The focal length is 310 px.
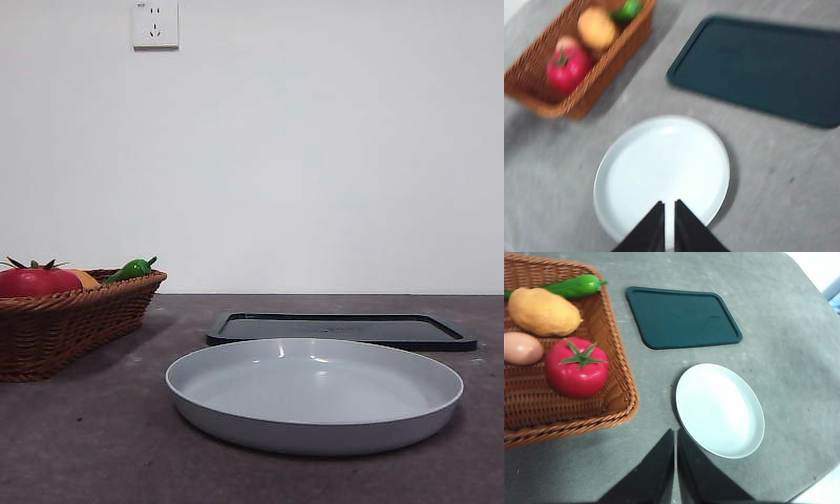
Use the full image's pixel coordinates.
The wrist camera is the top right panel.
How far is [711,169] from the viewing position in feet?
1.29

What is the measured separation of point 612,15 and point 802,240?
0.49m

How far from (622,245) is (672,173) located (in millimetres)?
327

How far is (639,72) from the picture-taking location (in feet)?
1.77

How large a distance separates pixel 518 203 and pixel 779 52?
457mm

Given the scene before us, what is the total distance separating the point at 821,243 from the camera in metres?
0.32

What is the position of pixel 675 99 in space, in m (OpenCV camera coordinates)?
(0.005, -0.041, 0.482)

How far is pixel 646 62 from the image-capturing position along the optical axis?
0.55 metres

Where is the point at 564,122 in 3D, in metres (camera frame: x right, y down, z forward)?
(-0.187, -0.006, 0.533)

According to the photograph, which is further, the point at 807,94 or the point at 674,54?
the point at 674,54

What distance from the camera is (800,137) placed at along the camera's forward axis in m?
0.39

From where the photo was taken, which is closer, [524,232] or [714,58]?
[524,232]

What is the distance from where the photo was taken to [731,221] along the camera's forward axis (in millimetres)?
358

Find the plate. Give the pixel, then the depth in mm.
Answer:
(661,172), 417 mm

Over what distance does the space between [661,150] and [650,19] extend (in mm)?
250

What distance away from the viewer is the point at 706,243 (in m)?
0.09

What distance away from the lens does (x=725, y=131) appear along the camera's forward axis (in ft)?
1.40

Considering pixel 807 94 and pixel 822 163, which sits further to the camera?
pixel 807 94
